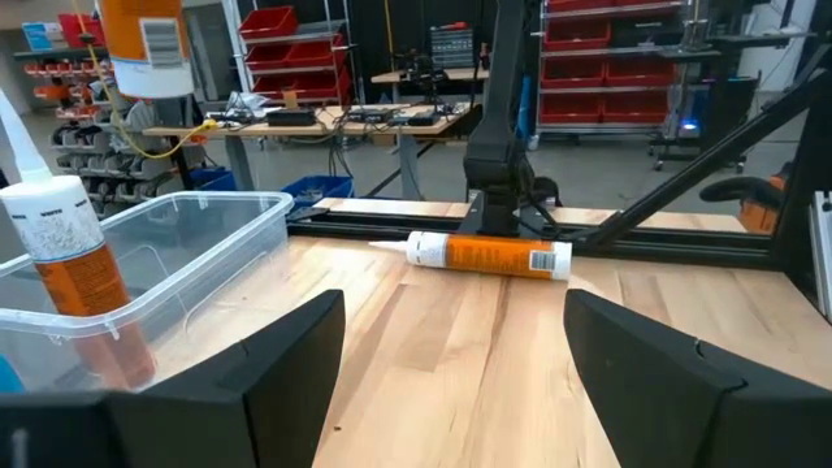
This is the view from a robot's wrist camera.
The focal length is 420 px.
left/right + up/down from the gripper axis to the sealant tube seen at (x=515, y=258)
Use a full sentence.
The in-plane displacement from the gripper axis to the sealant tube seen at (x=515, y=258) amounts to 112 millimetres right and 153 millimetres down.
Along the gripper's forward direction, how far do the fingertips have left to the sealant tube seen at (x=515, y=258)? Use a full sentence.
Counting only the direction the gripper points, the sealant tube seen at (x=515, y=258) is ahead of the jaw tips by 404 millimetres.
